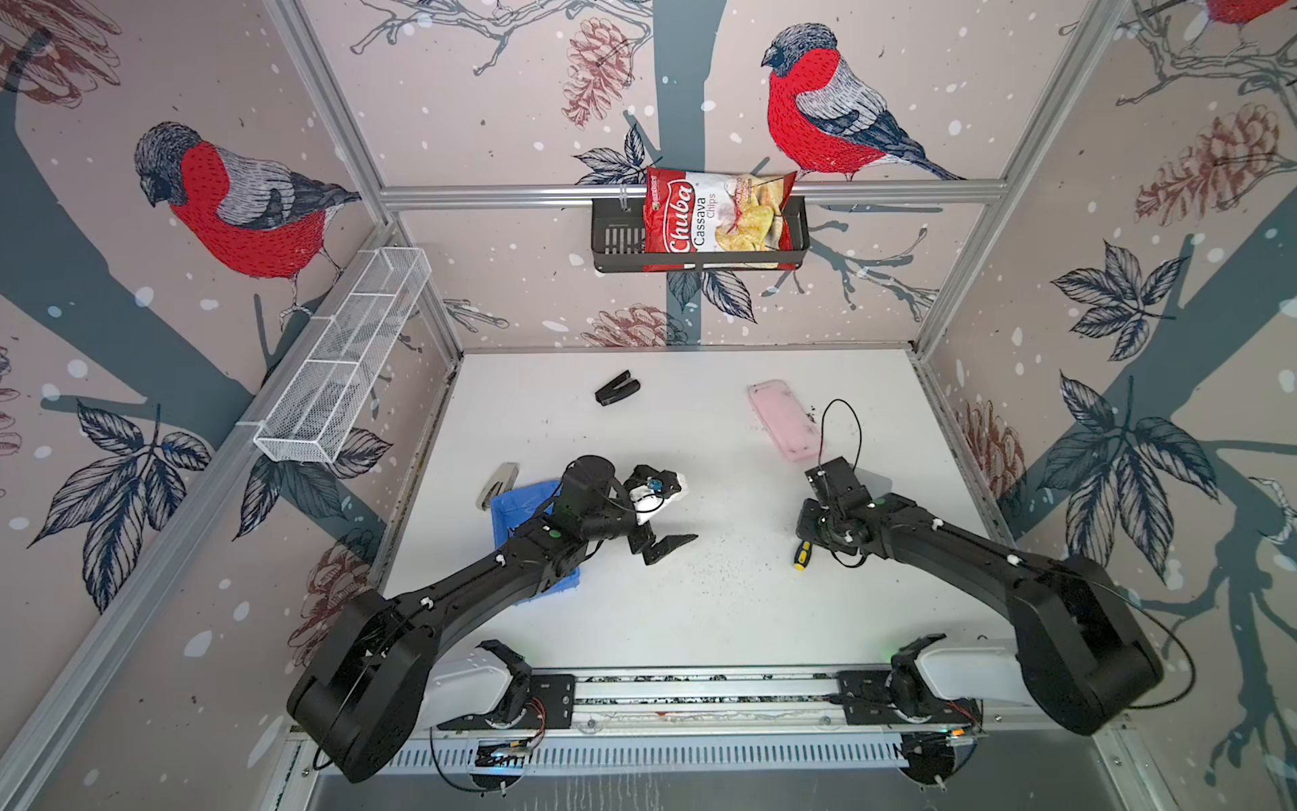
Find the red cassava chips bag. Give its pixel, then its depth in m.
(685, 212), 0.892 m
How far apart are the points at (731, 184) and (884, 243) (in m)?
0.42
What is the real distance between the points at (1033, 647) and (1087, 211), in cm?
69.2
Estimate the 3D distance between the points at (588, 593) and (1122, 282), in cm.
96.1
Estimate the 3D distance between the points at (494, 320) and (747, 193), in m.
0.69
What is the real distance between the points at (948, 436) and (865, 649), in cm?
52.4
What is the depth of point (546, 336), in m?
1.25
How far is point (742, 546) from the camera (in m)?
0.91
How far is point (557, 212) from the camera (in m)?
1.00
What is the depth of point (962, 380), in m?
1.11
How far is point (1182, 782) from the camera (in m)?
0.66
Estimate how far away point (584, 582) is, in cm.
86.6
